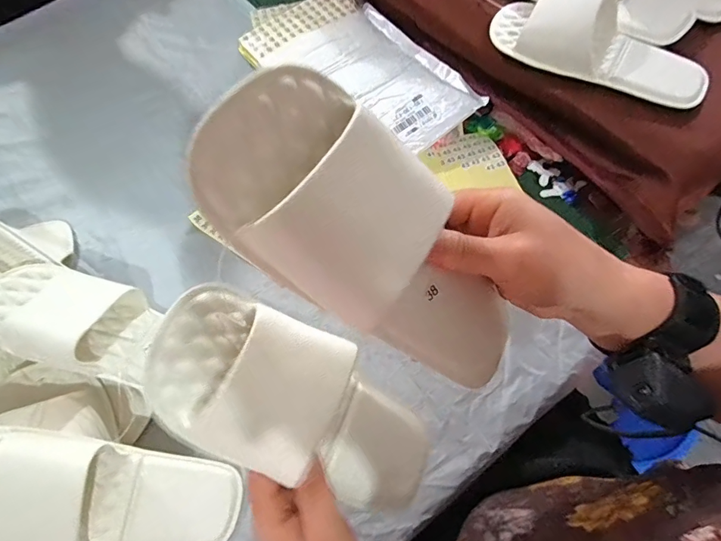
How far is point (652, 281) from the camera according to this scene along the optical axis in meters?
0.263

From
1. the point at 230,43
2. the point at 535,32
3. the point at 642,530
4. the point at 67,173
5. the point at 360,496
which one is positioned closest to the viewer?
the point at 642,530

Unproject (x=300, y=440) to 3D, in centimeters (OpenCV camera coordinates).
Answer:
(-3.7, 10.3, 26.4)

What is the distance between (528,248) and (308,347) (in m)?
0.146

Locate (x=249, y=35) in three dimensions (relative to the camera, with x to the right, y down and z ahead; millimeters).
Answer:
(-166, -350, 646)

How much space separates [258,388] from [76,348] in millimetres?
252

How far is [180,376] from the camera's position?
266mm

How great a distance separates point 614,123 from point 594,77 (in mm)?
54

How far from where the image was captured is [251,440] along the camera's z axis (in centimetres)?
25.8

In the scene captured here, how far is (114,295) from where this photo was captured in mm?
446

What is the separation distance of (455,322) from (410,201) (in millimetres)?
100

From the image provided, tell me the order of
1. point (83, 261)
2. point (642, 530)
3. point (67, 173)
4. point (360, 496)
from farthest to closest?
1. point (67, 173)
2. point (83, 261)
3. point (360, 496)
4. point (642, 530)

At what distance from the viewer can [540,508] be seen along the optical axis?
336 millimetres

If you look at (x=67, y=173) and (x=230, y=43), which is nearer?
(x=67, y=173)

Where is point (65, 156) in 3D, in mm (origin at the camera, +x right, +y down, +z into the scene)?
(-415, -160, 611)

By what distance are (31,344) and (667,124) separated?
25.85 inches

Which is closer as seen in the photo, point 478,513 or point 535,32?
point 478,513

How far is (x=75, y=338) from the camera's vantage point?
406 millimetres

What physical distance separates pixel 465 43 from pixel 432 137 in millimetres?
125

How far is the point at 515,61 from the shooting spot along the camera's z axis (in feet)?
1.655

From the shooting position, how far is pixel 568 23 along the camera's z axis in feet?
1.494

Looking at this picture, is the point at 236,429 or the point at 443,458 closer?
the point at 236,429

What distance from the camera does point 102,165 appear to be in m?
0.607
